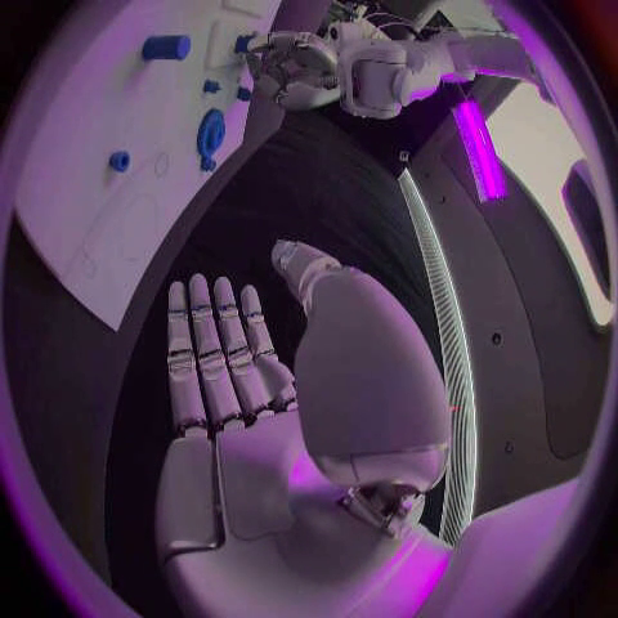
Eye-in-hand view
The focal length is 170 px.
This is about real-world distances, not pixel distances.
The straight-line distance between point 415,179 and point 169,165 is 320.1 centimeters.
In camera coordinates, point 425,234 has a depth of 170.9 centimeters.
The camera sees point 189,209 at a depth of 25.1 centimeters.
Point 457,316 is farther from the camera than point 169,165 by 100.4 centimeters.
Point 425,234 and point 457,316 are 95.1 centimeters apart.
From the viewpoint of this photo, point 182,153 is 15.4 centimeters away.
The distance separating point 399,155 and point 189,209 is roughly 358.2 centimeters.
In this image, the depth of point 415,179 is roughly 217.2 centimeters.
